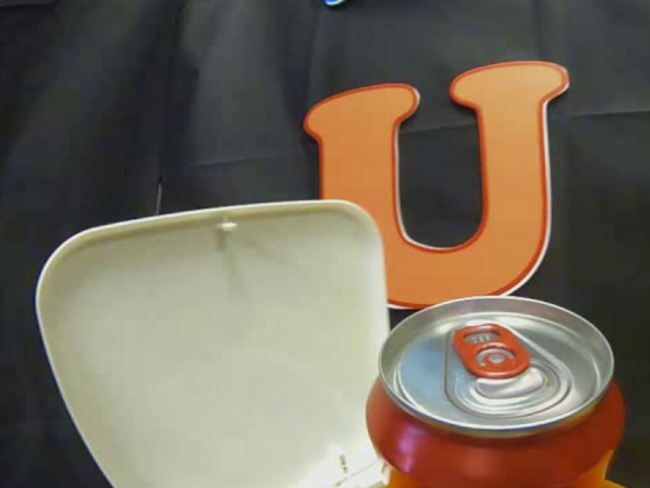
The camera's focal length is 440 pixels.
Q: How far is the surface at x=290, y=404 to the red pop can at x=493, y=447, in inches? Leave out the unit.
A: 7.1
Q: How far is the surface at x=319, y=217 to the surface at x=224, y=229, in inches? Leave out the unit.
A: 2.2
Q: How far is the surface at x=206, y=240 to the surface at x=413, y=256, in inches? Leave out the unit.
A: 11.7
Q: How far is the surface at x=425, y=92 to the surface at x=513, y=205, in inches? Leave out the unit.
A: 7.2
